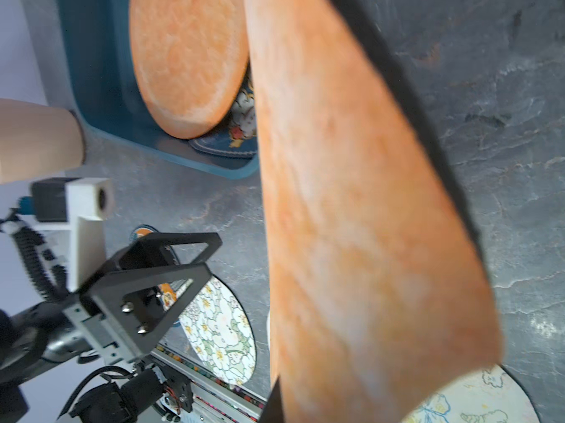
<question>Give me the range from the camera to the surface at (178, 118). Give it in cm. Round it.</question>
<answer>Close to 33 centimetres.</answer>
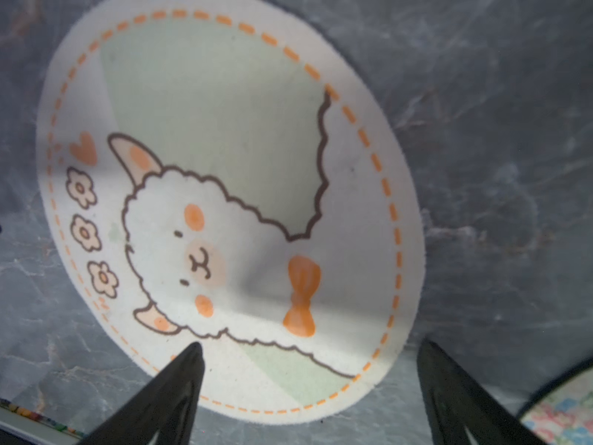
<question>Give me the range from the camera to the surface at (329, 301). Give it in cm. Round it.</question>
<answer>Close to 10 centimetres.</answer>
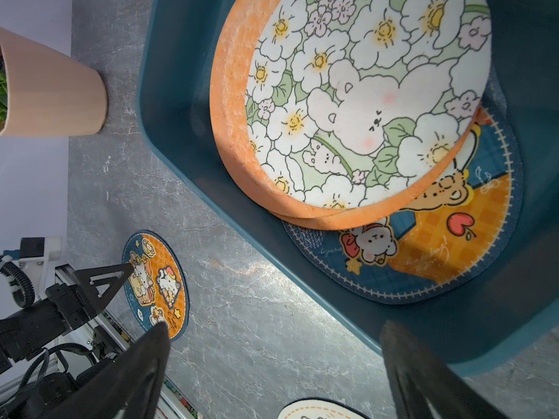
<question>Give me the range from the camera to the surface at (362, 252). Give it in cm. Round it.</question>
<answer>Close to 20 centimetres.</answer>
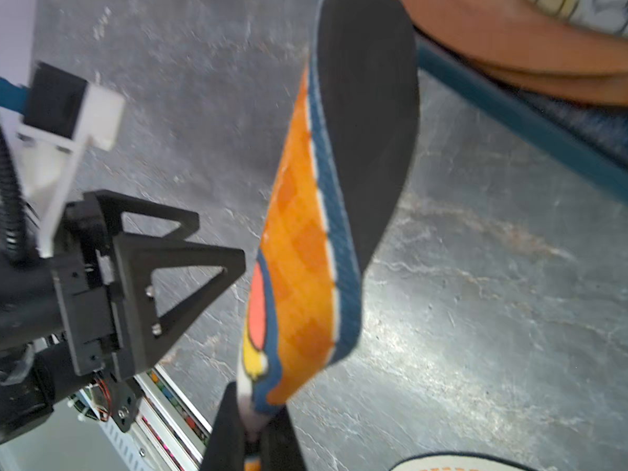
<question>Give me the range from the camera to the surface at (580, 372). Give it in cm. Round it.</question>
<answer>Close to 22 centimetres.</answer>
